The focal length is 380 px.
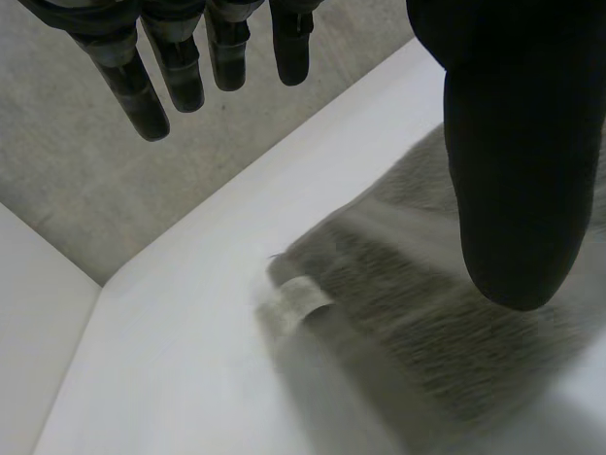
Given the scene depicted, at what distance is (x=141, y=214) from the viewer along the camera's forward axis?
2.123 feet

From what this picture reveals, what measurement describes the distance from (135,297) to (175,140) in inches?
10.52

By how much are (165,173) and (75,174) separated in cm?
13.5

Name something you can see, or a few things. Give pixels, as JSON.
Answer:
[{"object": "towel", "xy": [402, 316]}]

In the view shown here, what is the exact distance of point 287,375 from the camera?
22.0cm

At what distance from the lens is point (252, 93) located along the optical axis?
63.7cm

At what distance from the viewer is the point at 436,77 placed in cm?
47.5

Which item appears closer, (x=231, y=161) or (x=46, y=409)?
(x=46, y=409)

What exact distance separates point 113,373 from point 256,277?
0.568 ft

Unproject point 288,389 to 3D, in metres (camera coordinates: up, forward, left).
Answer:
(-0.090, 0.212, 0.008)

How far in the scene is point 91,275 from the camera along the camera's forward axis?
65.0cm

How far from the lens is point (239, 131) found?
2.131 ft

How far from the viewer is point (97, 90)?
572 mm

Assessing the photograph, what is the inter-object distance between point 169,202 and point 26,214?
21.5 centimetres

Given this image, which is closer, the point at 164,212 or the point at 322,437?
the point at 322,437

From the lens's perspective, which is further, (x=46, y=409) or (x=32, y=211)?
(x=32, y=211)

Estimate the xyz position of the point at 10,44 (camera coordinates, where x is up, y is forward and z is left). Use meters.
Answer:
(0.252, 0.526, 0.402)

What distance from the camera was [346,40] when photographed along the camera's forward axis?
653mm
